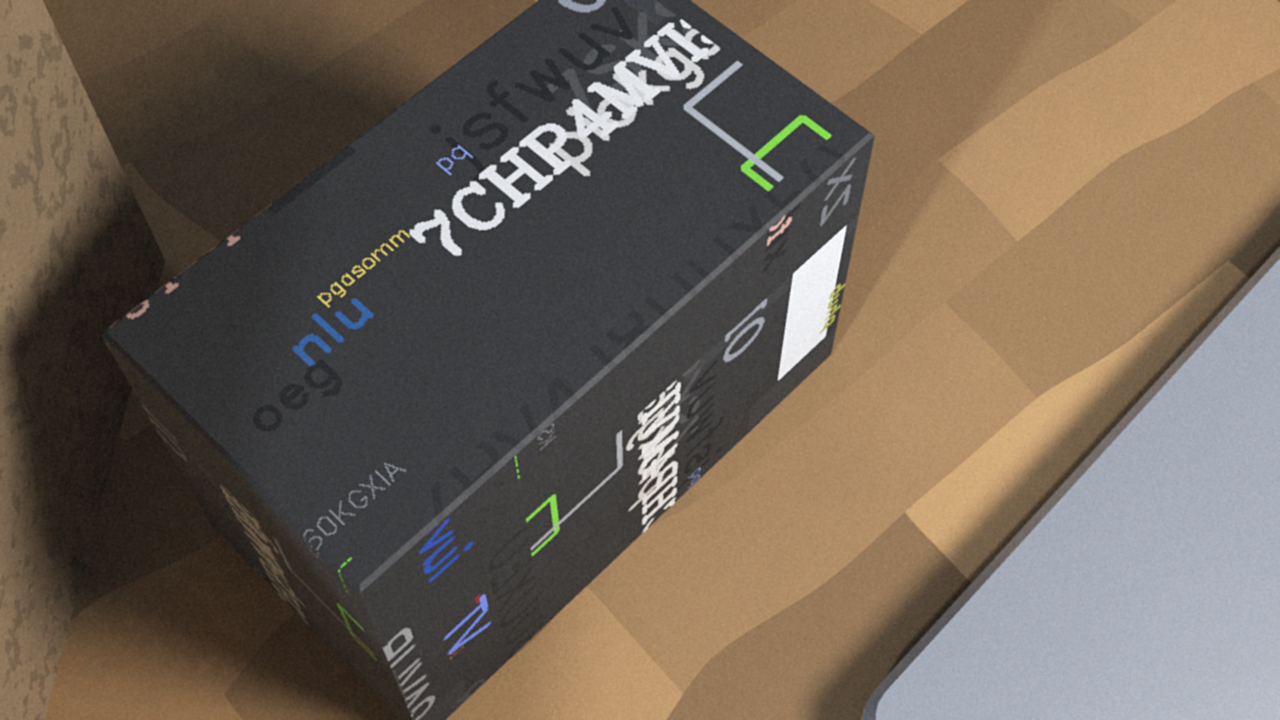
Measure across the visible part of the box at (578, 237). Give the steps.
Actual size ≈ 13.9 cm
Opposite edges: (242, 556), (767, 58)
Size in pixels = √((767 − 242)² + (556 − 58)²) = 724 px
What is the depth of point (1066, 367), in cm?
35.7
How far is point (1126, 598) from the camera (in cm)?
31.8
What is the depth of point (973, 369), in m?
0.356
